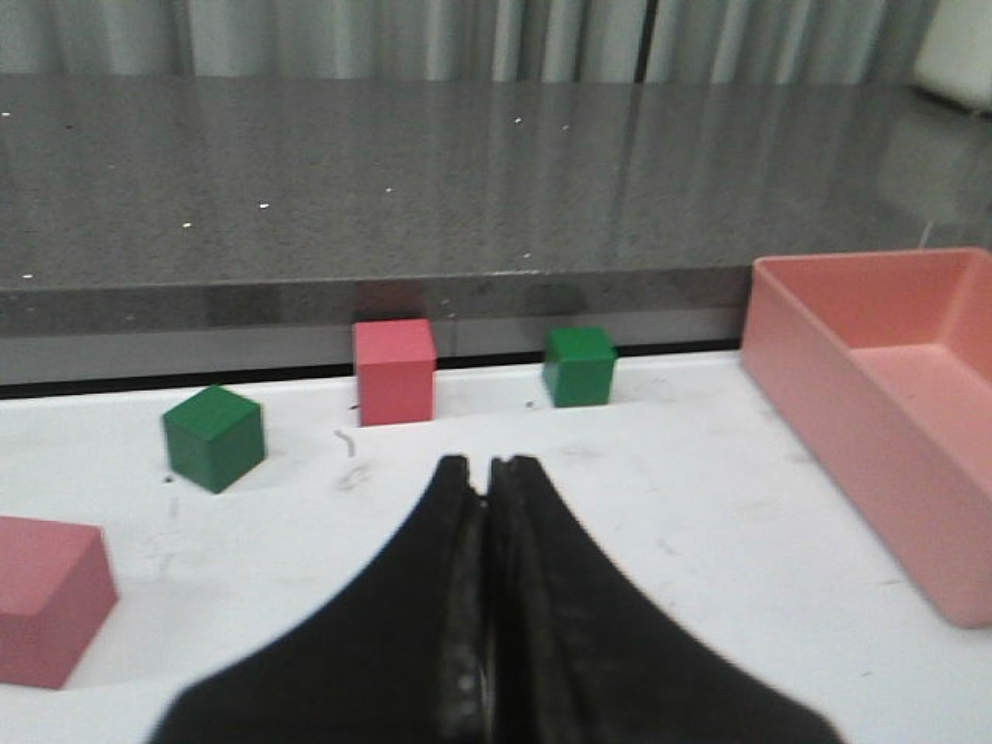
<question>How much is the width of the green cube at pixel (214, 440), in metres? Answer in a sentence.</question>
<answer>I'd say 0.073 meters.</answer>
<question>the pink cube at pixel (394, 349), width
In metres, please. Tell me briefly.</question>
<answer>Something like 0.058 meters.</answer>
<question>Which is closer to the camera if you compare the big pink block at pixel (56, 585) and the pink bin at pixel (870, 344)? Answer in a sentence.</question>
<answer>The big pink block is closer.</answer>
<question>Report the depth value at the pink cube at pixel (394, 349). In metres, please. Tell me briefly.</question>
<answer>0.587 meters from the camera.</answer>
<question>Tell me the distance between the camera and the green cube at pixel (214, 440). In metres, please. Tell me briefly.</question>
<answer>Roughly 0.507 meters.</answer>
